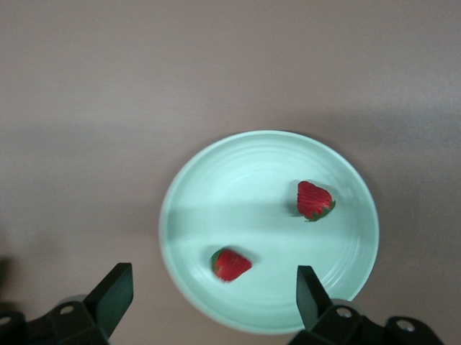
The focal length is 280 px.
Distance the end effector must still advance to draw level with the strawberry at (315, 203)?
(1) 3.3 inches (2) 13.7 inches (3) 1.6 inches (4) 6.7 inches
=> (1)
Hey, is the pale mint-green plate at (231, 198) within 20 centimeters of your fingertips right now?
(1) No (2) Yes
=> (2)
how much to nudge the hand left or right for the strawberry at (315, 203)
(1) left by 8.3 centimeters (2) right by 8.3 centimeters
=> (2)
